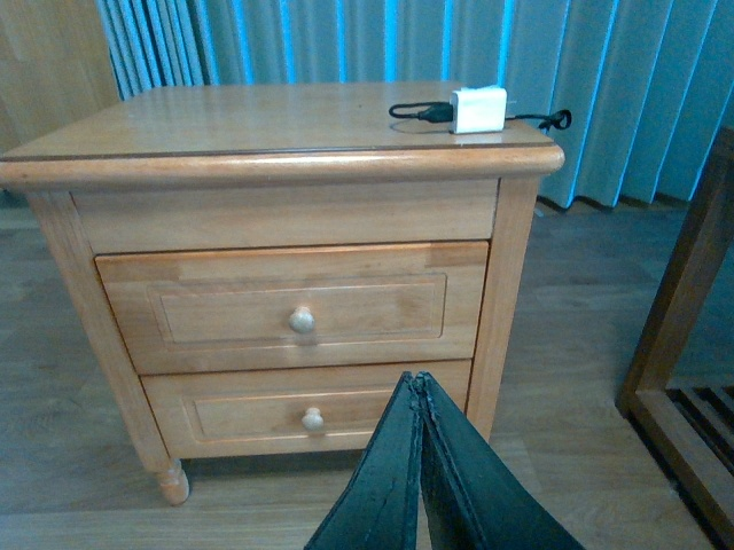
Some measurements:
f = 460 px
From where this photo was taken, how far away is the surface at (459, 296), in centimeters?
46.7 cm
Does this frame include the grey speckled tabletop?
No
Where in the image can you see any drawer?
(296, 303)
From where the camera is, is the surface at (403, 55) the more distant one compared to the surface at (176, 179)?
Yes
